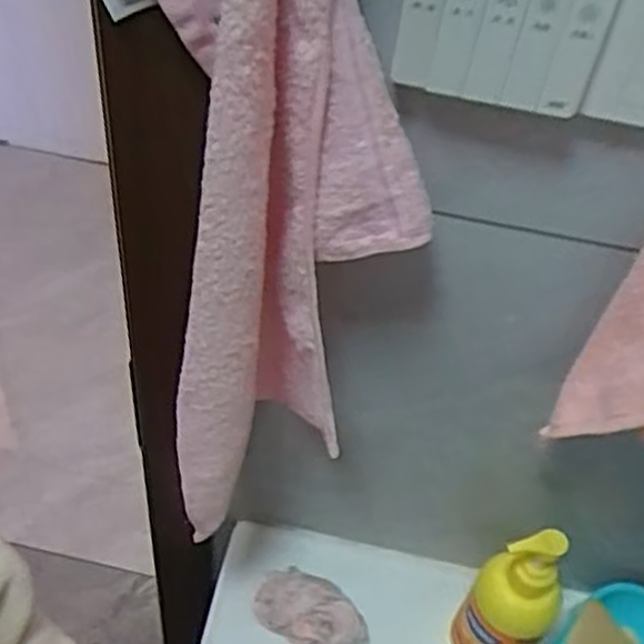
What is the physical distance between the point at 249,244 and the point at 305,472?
0.313m

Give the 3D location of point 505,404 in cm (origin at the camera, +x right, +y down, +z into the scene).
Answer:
(12.1, 5.5, 54.2)

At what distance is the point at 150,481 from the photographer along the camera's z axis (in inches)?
29.40

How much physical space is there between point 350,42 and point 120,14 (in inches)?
4.32

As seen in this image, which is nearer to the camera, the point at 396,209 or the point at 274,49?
the point at 274,49

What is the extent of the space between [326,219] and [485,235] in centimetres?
9.7

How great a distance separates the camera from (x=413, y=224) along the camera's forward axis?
407mm

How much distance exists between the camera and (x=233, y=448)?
490mm

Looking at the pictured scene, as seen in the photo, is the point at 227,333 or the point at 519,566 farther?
the point at 519,566

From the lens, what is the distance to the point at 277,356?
0.513m

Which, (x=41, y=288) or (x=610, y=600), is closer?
(x=610, y=600)

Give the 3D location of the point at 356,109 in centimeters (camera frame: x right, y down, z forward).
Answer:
(1.5, -9.5, 37.0)

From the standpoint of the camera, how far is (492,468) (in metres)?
0.607

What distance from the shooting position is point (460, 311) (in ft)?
1.621

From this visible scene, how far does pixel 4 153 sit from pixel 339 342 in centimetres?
188.8

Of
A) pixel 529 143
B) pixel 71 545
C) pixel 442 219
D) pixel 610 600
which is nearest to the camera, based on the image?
pixel 529 143

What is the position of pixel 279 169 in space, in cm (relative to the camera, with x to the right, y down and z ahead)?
(-2.1, -7.4, 40.0)

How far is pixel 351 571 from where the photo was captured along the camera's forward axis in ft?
2.347

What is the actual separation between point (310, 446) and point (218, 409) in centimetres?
18.3

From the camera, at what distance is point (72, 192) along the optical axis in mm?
1915

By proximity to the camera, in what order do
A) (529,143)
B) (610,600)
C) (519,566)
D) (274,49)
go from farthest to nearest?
(610,600)
(519,566)
(529,143)
(274,49)

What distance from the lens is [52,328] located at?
174.7cm

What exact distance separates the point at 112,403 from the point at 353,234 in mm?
1312
